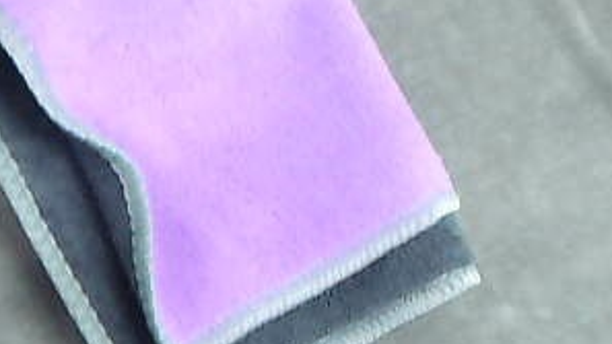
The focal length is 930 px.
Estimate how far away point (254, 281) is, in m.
0.260
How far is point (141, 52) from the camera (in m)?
0.261
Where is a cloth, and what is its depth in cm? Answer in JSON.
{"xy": [225, 178], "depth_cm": 26.4}
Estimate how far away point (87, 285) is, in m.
0.254
